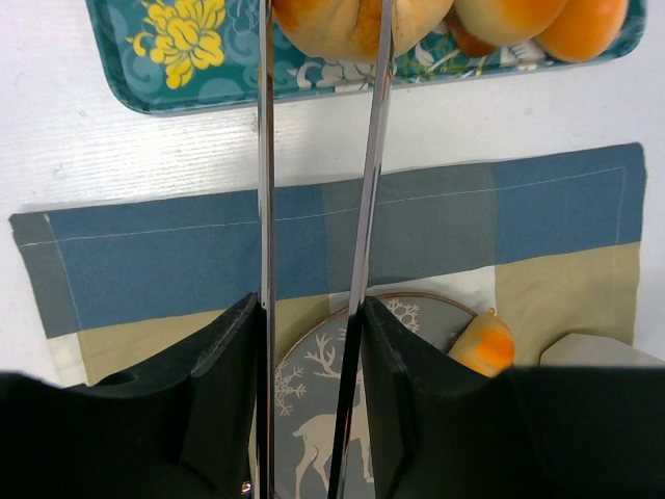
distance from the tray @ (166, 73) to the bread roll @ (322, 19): 120 mm
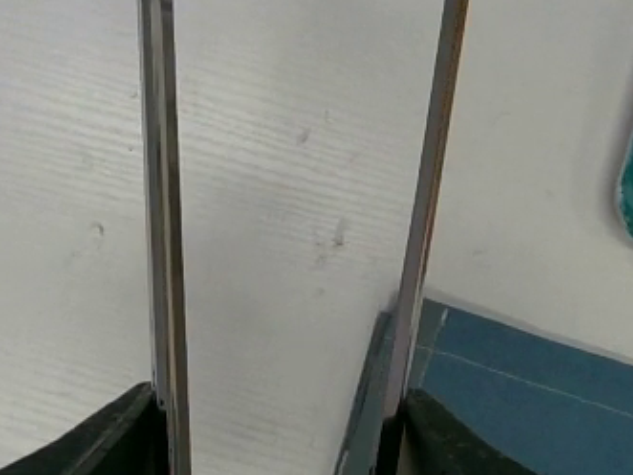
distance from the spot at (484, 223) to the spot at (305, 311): 83 mm
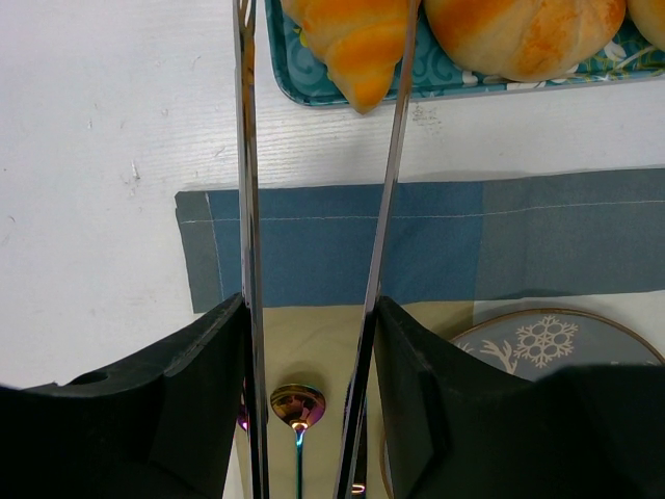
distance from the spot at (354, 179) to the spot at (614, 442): 243 mm
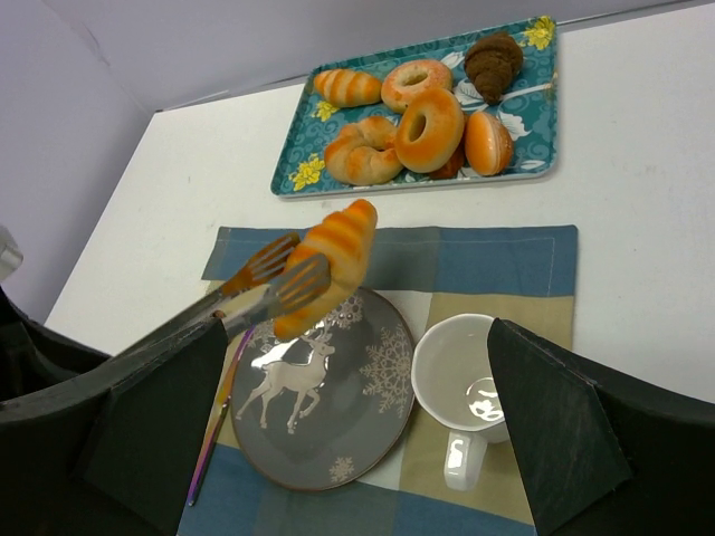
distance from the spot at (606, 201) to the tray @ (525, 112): 158 mm
